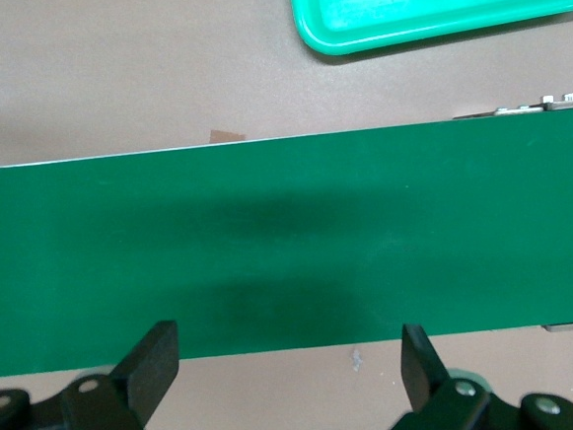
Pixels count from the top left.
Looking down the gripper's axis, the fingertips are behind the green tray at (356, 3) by 0.158 metres.
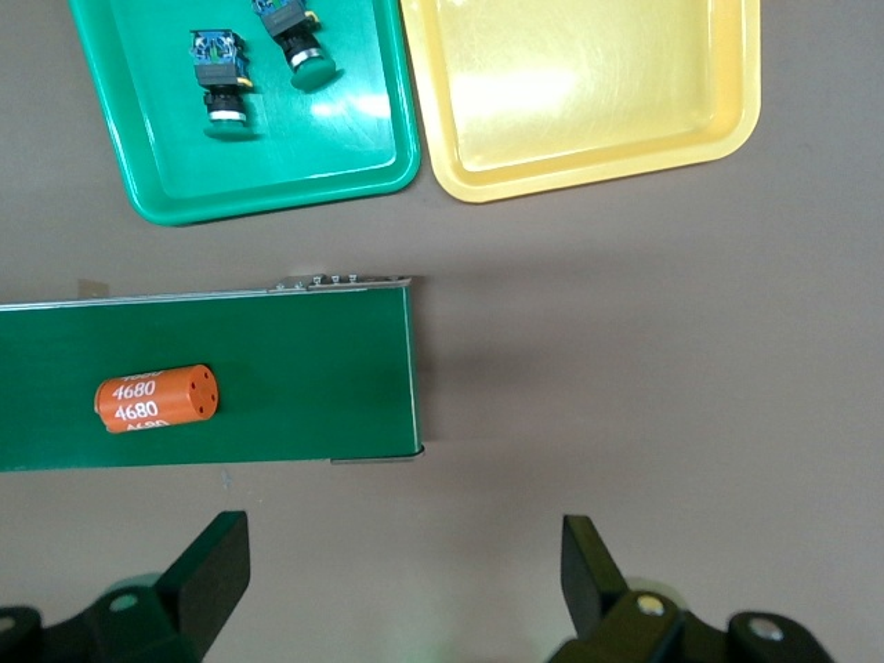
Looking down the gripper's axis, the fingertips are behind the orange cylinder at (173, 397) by 0.260 metres.
